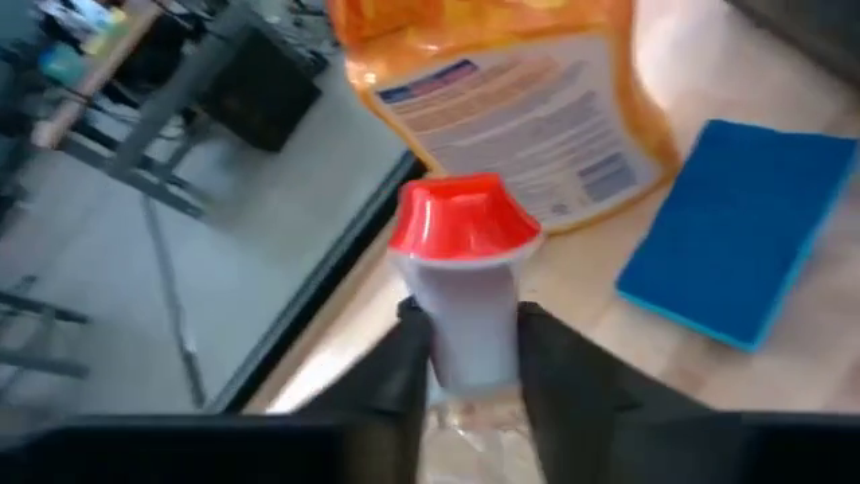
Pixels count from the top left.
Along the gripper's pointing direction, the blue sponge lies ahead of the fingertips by 8cm.
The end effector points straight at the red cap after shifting 0cm to the left and 3cm up.
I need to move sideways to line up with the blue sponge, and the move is 13cm to the right.
